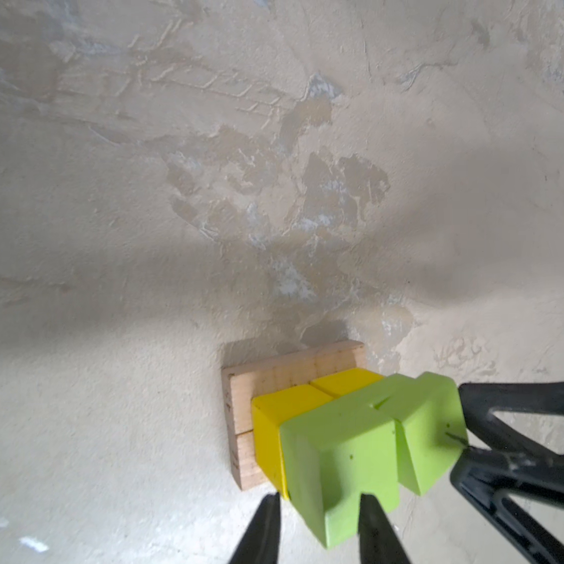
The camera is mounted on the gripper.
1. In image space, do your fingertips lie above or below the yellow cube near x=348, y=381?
In the camera image, the fingertips are below the yellow cube near x=348, y=381.
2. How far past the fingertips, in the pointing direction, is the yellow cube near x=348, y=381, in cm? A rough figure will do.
The approach-axis offset between the TCP and the yellow cube near x=348, y=381 is 6 cm.
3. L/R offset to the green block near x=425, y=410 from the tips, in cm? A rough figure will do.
The lateral offset of the green block near x=425, y=410 from the gripper fingertips is 4 cm to the right.
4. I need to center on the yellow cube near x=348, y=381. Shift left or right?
To bring the tool in line with the yellow cube near x=348, y=381, nudge it right.
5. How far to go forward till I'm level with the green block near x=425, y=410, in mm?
Depth-wise, along the approach, the green block near x=425, y=410 lies in front of the fingers by 29 mm.
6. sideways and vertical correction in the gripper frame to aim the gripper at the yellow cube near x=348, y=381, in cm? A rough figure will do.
The in-plane displacement from the gripper axis to the yellow cube near x=348, y=381 amounts to 1 cm to the right and 2 cm down.
